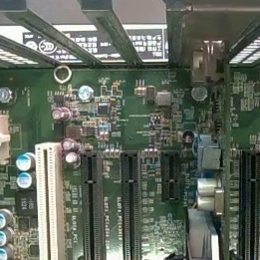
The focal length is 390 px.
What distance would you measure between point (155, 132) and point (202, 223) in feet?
0.23

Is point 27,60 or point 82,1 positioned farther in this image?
point 27,60

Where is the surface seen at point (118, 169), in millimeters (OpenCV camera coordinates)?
(-6, 21, 207)

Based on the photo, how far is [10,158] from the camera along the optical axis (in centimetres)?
21.1

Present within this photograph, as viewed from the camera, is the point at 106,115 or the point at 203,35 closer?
the point at 203,35

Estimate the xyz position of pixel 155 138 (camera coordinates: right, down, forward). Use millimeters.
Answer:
(14, 5, 204)

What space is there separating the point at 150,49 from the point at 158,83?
0.02m

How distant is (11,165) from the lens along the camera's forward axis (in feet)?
0.69

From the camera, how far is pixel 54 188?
0.651ft

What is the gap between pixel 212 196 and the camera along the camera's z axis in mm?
142

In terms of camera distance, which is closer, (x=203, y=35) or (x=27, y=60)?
(x=203, y=35)

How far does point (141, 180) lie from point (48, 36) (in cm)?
9.8

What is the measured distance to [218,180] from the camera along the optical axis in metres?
0.14

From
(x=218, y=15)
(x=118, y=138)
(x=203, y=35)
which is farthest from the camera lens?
(x=118, y=138)

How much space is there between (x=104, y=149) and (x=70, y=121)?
2.3 centimetres

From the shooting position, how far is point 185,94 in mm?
202

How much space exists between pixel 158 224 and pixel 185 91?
71 mm

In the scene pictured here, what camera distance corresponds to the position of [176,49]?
154mm

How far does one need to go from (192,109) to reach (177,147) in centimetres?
2.2

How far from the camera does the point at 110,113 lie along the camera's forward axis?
0.677 ft

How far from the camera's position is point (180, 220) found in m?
0.20

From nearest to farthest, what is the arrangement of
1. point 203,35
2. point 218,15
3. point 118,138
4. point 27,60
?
point 218,15 < point 203,35 < point 27,60 < point 118,138

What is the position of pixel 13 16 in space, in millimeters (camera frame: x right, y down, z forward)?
(-29, -29, 104)
